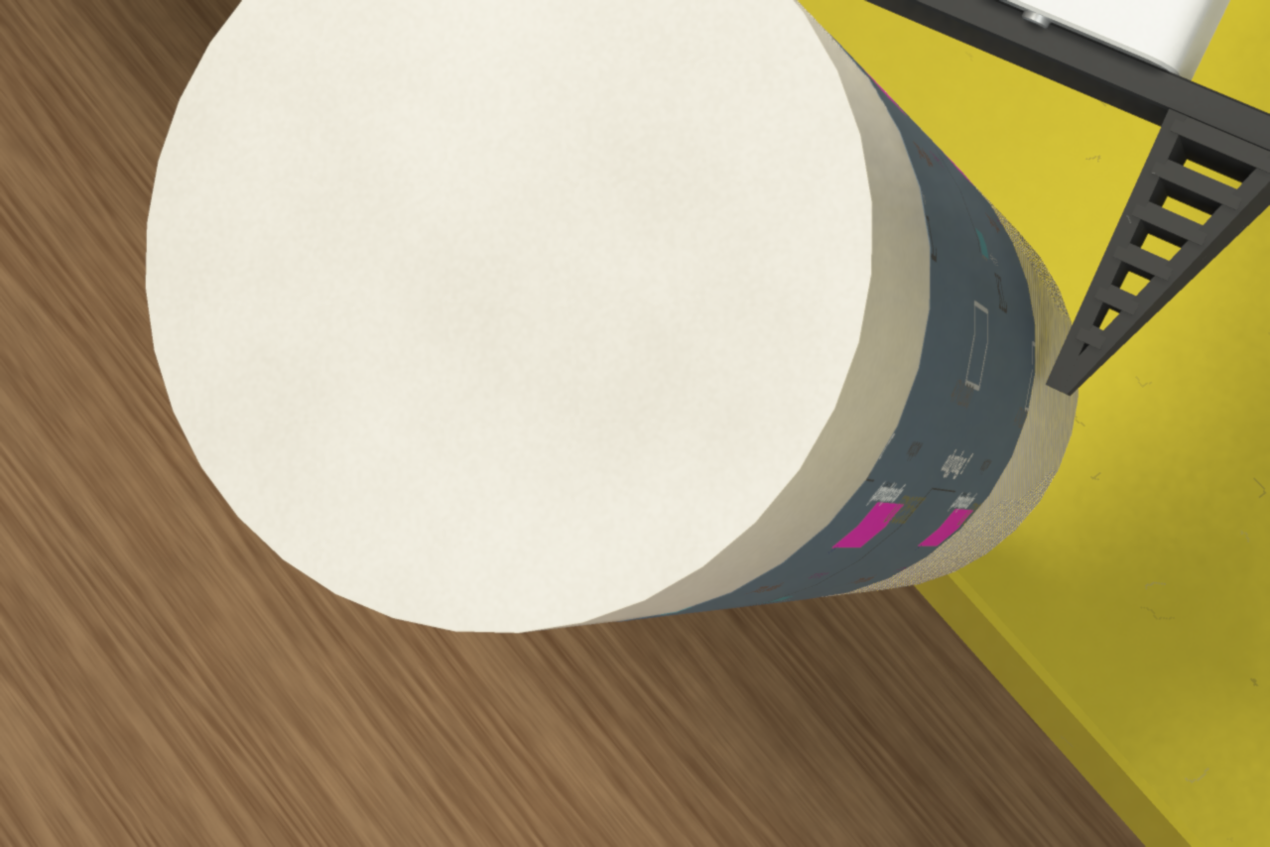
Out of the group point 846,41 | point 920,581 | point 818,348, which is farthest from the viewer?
point 846,41

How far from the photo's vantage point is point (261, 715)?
1.448 meters

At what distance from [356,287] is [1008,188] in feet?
1.434

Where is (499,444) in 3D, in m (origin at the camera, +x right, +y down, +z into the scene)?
(-0.015, 0.002, 0.265)

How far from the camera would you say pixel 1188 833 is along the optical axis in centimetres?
59.9

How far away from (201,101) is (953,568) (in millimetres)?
237

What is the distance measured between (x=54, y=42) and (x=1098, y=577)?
1.208 metres

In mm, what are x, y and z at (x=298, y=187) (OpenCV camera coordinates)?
(-40, -28, 274)

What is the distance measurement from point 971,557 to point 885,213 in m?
0.217

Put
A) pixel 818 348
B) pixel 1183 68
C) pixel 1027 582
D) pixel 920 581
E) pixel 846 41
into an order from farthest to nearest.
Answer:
pixel 846 41, pixel 1027 582, pixel 920 581, pixel 1183 68, pixel 818 348

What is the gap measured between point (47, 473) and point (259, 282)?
4.228 ft

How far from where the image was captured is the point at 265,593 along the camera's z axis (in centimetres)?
148.3

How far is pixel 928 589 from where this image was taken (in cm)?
64.9

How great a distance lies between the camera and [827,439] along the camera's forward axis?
260mm

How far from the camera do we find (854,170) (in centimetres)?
25.5

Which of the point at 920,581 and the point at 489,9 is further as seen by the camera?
the point at 920,581

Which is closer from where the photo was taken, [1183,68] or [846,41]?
[1183,68]

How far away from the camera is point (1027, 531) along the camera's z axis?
634mm

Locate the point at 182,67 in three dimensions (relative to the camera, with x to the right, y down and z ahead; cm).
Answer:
(-32.1, -25.2, 165.5)

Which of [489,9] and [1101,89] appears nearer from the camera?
[489,9]

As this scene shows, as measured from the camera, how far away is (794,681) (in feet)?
4.798

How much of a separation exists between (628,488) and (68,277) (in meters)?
1.378

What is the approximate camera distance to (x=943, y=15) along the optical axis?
0.399 m
